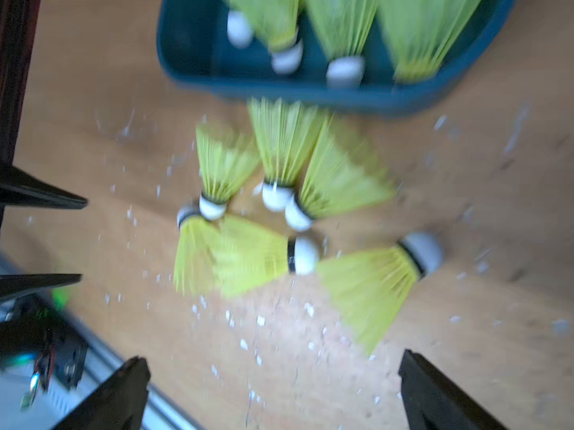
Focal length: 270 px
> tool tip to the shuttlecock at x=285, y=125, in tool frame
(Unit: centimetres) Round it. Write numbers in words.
Right: one centimetre, then up: six centimetres, then forward: fourteen centimetres.
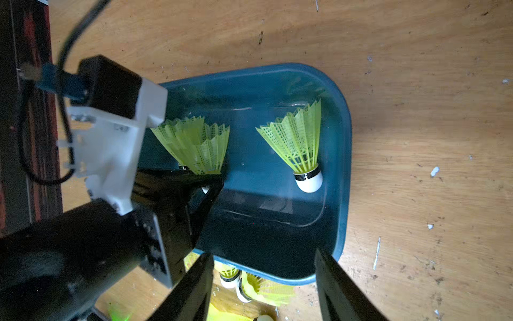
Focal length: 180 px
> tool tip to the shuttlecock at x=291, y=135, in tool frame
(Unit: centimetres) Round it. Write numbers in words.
Right: three centimetres, then up: four centimetres, then forward: eight centimetres.
